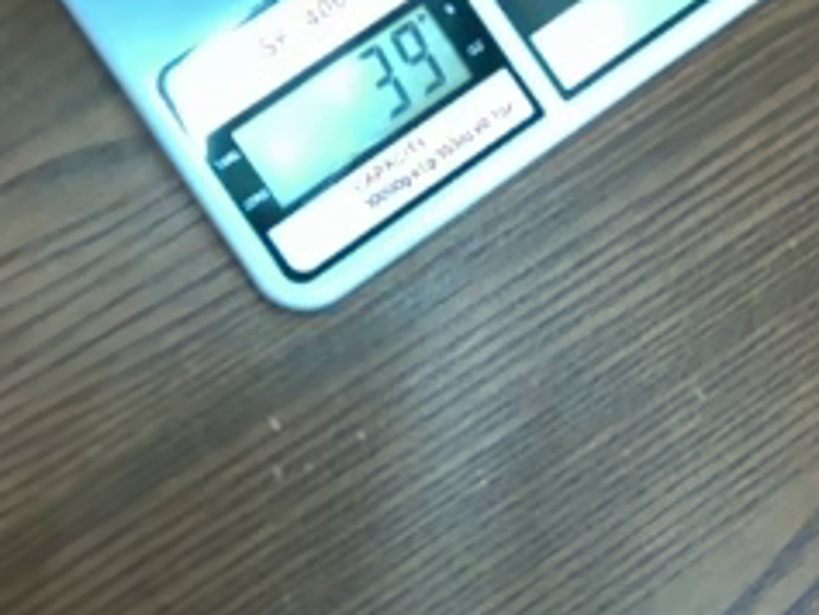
Width across the display at (357,101), please.
Answer: roughly 2.0cm
How long is the display at (357,101)?
Answer: Around 5.1cm long.
